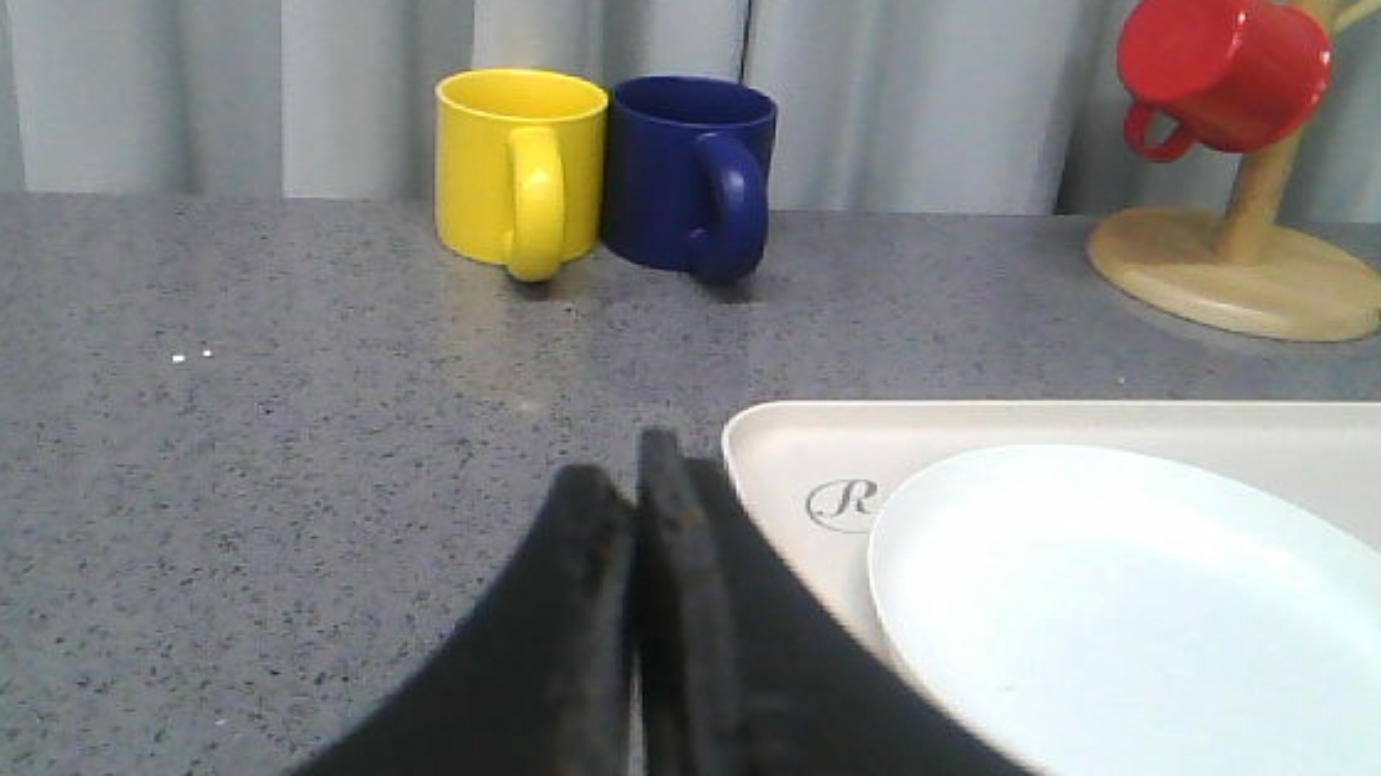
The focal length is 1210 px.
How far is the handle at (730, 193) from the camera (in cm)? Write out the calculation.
True size ~ 7.0 cm
Opposite edges: (730, 137), (730, 280)
Size in pixels = 280 - 137 = 143 px
Depth = focal length * true size / size in pixels = 1210 * 7.0 / 143 = 59.2 cm
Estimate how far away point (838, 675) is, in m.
0.08
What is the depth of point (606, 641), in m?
0.09
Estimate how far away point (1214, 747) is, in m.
0.35
